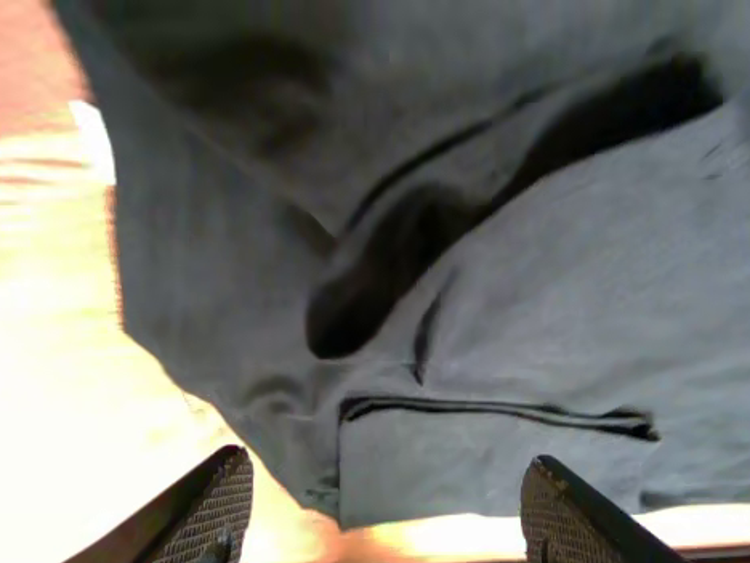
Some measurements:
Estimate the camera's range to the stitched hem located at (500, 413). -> about 0.264 m
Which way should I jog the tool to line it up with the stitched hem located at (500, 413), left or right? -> right
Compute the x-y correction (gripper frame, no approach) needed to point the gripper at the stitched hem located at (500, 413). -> right by 0.055 m, down by 0.100 m
